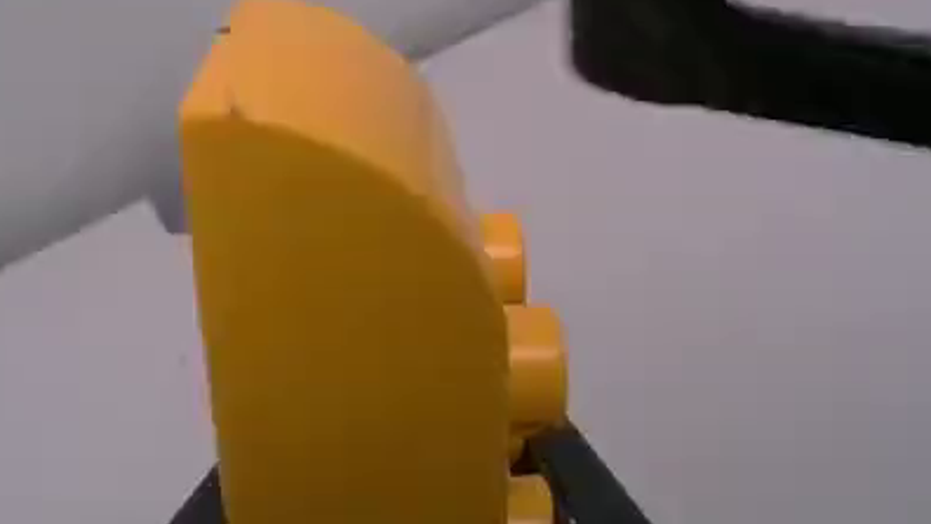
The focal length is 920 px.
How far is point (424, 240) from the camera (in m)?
0.058
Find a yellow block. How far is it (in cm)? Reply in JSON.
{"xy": [351, 318], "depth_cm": 6.0}
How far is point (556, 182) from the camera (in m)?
0.412
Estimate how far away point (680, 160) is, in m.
0.416
